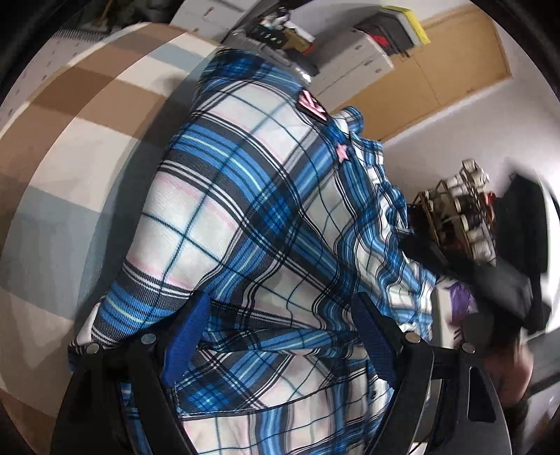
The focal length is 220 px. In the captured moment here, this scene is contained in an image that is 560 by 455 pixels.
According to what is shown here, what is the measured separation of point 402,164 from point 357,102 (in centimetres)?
81.3

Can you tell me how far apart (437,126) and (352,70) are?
142.6 centimetres

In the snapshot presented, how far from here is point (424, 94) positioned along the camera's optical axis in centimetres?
142.6

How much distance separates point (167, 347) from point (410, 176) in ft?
7.770

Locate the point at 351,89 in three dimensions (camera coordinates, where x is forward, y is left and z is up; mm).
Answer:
(1143, -491, 1017)

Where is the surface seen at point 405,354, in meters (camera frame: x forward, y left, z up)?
(0.069, -0.052, -0.048)

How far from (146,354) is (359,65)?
1.565 m

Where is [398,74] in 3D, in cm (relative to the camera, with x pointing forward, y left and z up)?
(130.9, -109.2, 152.5)

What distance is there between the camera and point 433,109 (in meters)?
1.552

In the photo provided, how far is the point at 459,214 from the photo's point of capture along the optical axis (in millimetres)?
1134

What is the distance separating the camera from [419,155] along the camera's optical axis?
179.7 cm

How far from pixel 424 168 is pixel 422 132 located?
1.629 ft

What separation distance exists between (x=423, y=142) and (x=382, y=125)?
493mm

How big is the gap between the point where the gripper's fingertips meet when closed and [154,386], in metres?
0.091

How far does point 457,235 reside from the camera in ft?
3.877

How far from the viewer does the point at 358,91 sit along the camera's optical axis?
1.150 metres

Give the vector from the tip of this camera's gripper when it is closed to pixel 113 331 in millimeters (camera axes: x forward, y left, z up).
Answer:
(-60, 76, -8)

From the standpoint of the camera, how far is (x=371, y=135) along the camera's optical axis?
6.750 ft

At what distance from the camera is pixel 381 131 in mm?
1983

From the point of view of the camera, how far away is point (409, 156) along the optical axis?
1.899m
